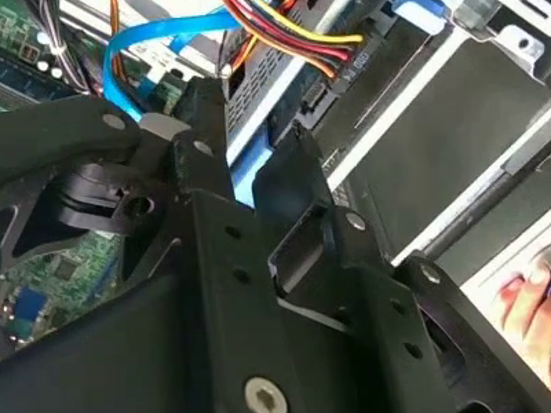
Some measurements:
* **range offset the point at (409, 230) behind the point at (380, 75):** 2.9 inches
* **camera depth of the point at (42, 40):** 12.0 inches
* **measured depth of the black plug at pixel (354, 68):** 7.2 inches
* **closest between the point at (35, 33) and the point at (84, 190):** The point at (84, 190)
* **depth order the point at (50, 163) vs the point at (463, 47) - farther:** The point at (463, 47)
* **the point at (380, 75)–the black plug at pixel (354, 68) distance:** 0.7 inches
